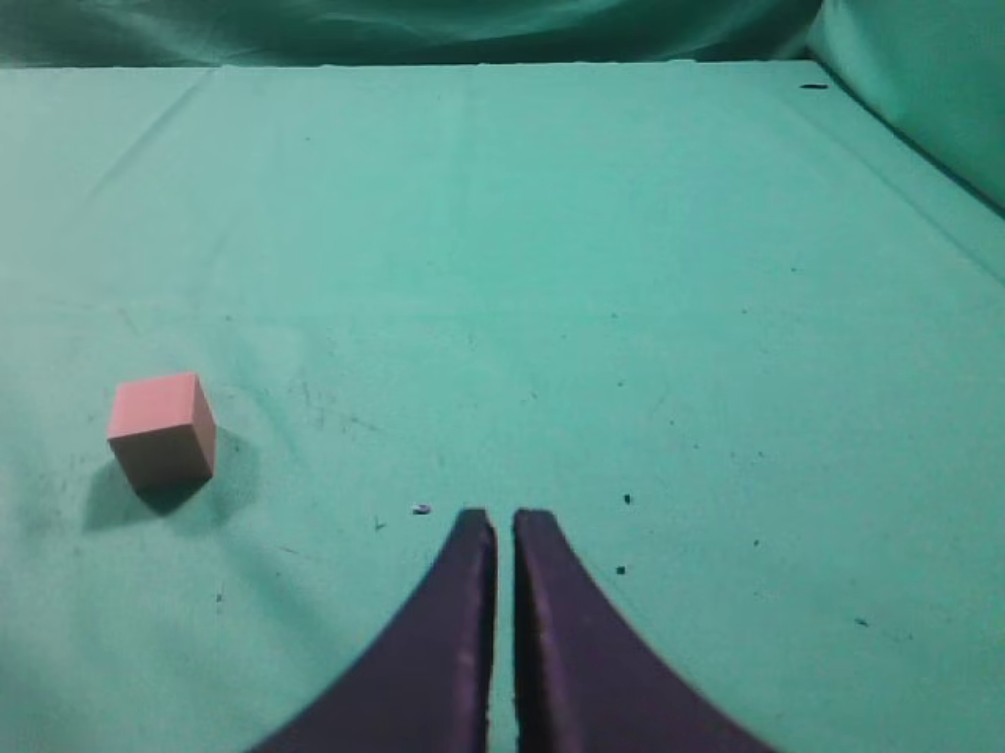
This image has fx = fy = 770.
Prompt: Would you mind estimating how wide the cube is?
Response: 3.9 cm.

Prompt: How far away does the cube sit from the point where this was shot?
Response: 28.1 cm.

